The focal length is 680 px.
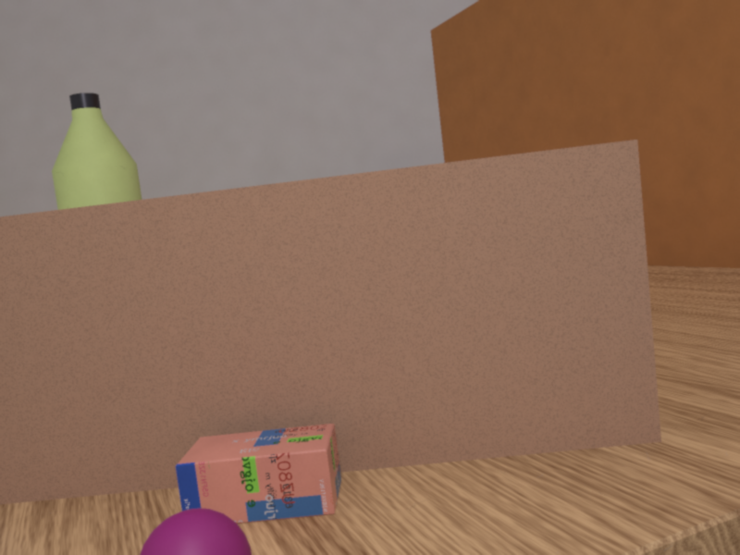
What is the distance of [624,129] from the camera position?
120.2 cm

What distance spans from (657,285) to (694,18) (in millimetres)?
426

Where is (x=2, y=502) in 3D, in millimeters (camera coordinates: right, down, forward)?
(-221, 135, 409)

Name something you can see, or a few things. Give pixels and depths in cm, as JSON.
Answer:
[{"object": "box", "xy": [263, 474], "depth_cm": 34.0}]

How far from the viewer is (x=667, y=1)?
108.2 centimetres

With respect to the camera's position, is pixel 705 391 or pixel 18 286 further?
pixel 705 391

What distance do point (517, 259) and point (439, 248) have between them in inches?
1.72

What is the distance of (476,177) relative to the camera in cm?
37.6

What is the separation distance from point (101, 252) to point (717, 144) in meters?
0.958

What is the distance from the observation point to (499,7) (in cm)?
148.3

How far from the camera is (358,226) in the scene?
0.382 m

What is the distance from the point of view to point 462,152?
1702mm

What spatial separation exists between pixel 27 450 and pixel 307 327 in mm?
185

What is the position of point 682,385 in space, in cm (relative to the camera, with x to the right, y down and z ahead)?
(22.3, 7.7, 48.6)

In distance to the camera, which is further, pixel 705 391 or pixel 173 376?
pixel 705 391

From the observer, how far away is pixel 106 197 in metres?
0.718

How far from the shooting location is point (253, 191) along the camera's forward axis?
38.3 centimetres

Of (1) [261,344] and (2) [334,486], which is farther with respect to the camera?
(1) [261,344]
